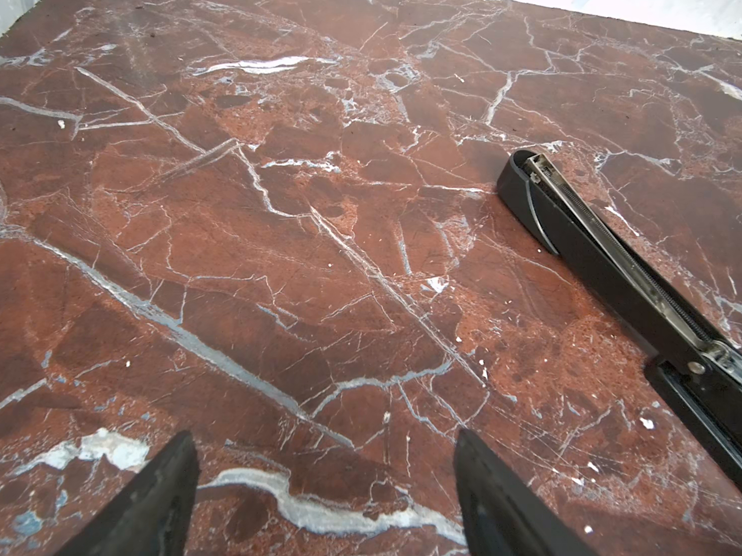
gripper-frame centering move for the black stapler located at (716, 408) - 20 centimetres to the right, then 5 centimetres down
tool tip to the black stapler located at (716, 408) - 21 centimetres
